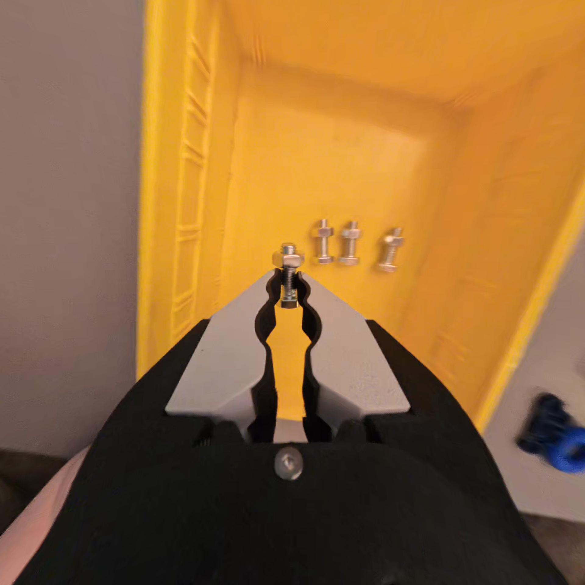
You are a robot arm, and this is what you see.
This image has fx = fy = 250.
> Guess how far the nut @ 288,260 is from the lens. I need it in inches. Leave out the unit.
5.4
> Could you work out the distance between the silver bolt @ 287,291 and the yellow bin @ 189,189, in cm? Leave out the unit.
8.5
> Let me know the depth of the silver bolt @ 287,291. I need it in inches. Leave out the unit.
5.6
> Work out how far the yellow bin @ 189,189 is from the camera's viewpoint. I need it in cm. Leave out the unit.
14.8
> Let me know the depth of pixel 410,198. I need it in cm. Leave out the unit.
21.4
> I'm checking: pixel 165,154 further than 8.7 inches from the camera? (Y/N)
N
